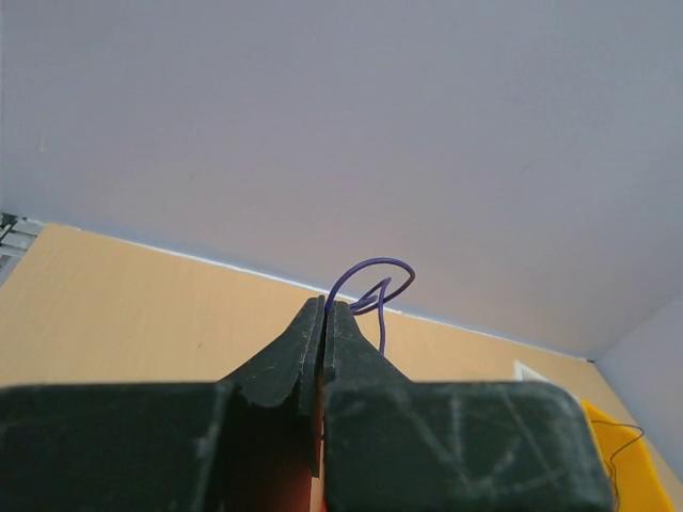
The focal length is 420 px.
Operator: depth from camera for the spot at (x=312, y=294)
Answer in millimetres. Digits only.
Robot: 688
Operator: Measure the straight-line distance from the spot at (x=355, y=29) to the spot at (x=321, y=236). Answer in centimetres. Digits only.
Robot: 28.9
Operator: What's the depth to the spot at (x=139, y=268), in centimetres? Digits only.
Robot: 55.9
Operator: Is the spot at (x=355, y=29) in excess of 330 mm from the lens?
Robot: Yes.
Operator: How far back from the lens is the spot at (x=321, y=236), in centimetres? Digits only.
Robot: 64.5
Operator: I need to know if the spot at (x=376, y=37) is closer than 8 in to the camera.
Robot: No.
